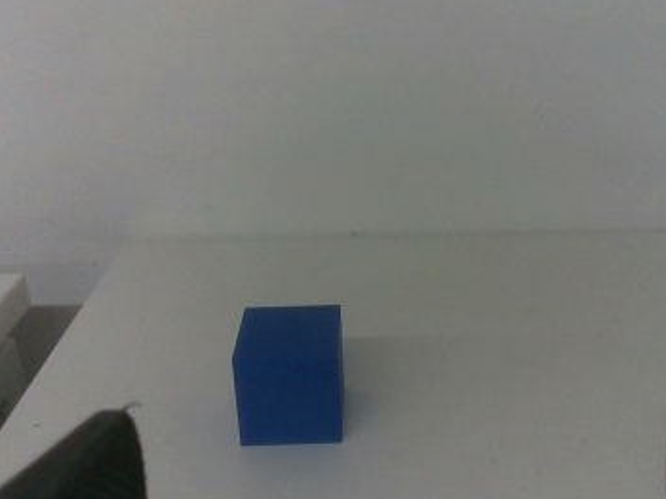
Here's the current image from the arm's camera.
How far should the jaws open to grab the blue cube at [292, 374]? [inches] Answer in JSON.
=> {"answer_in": 2.0}
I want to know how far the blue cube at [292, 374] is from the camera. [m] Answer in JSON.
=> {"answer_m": 0.407}
